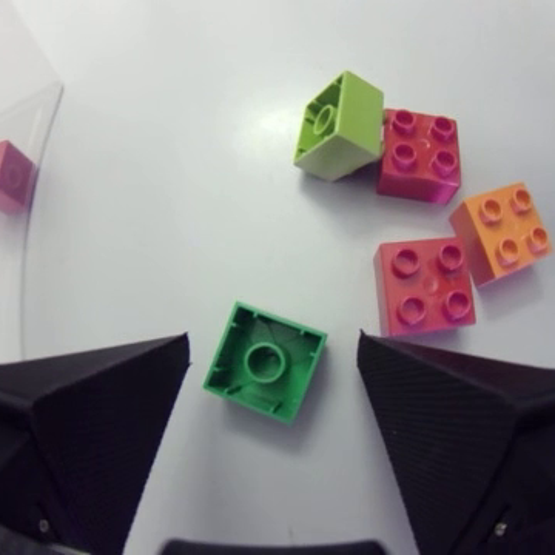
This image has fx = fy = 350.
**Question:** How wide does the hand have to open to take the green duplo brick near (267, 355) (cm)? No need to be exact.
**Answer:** 3 cm.

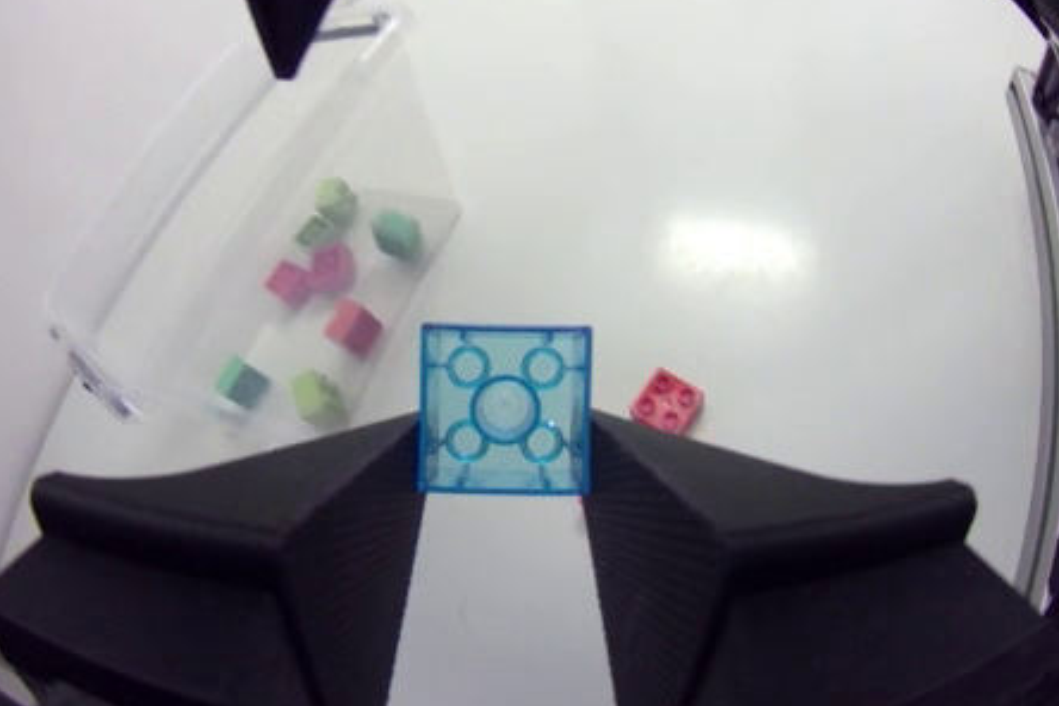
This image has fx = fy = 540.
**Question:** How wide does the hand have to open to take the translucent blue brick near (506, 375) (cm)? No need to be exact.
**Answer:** 3 cm.

